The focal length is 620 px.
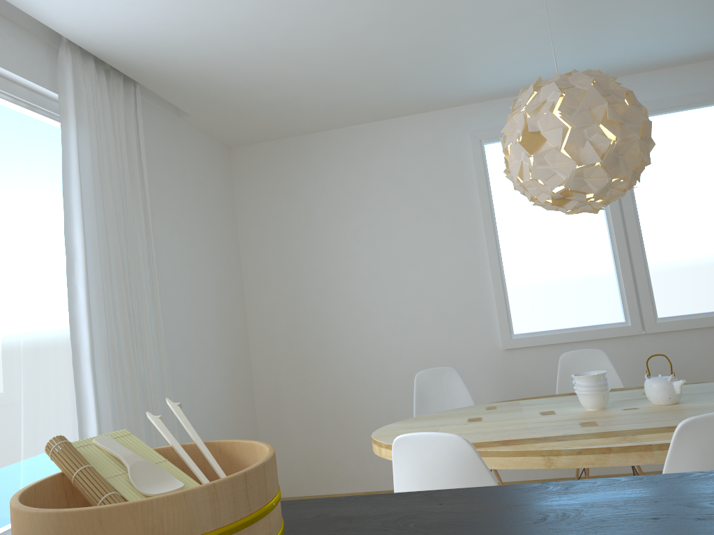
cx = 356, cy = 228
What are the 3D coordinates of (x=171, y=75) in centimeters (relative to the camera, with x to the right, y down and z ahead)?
(-103, -85, 342)

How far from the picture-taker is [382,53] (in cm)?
349

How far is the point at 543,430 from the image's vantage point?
2466 millimetres

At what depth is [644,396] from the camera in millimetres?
2889

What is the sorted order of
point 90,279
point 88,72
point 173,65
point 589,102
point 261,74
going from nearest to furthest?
1. point 589,102
2. point 90,279
3. point 88,72
4. point 173,65
5. point 261,74

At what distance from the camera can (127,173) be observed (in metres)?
3.26

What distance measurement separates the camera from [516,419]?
8.97 feet

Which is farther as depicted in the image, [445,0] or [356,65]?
[356,65]

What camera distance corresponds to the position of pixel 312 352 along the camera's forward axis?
464cm

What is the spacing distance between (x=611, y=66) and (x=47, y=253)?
11.9 feet

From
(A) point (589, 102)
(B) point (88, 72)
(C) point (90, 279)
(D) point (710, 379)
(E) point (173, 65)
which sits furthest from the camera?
(D) point (710, 379)

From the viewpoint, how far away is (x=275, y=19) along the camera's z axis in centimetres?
294

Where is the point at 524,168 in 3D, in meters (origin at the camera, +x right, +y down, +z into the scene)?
(0.71, -0.25, 2.63)

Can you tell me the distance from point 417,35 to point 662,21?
1.44m

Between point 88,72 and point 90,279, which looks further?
point 88,72

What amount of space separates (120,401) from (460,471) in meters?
1.72

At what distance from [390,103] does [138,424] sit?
2.64 metres

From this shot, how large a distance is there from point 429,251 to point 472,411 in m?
1.65

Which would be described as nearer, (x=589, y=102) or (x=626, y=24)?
(x=589, y=102)

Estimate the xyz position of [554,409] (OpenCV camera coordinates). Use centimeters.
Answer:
(91, 84, 284)

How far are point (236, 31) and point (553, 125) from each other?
1.57 meters

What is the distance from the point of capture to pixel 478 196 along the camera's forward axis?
4516 millimetres

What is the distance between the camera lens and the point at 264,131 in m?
4.62
